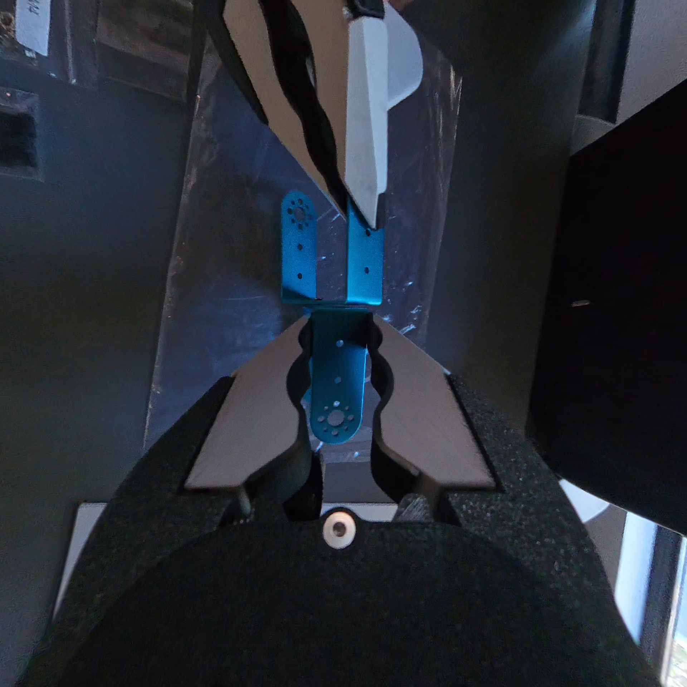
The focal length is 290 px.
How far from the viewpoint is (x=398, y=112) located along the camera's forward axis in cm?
20.6

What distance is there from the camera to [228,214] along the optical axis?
170 mm

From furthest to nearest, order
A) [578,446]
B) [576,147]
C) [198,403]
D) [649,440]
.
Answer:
[576,147], [578,446], [649,440], [198,403]

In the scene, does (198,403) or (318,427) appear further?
(318,427)

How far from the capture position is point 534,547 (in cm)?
5.3

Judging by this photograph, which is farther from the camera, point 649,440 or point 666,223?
point 649,440

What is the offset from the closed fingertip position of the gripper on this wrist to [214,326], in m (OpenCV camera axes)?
(-0.077, 0.004, 0.018)

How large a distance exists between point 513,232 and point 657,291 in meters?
0.126

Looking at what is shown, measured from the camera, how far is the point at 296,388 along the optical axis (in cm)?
9.7

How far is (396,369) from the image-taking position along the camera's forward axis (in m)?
0.097

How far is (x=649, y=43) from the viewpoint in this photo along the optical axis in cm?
129.3

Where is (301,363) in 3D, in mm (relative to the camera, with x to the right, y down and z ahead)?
(-15, 7, 101)

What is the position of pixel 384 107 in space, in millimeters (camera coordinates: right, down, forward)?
(15, -86, 105)

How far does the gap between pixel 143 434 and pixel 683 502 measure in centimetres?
42.7

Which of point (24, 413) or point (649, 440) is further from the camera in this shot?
point (649, 440)

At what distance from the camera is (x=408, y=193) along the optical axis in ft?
0.698

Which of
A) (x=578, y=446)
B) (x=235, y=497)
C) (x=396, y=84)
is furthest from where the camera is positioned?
(x=578, y=446)

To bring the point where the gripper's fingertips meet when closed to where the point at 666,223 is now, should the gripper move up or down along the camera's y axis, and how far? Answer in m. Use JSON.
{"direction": "up", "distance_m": 0.082}

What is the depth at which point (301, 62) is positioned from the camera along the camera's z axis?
0.119 meters

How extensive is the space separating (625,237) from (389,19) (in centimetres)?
27.2

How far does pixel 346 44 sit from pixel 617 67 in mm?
2189

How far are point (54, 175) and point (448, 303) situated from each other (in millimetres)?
248

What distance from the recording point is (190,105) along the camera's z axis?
160 mm

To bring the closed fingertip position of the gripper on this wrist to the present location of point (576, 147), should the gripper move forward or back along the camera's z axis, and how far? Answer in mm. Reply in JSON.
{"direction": "forward", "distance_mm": 238}

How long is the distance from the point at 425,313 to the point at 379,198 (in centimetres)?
11.9

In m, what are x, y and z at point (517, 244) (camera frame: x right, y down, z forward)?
(0.154, -0.088, 0.256)

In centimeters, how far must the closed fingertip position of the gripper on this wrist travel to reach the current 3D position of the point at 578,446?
34.4
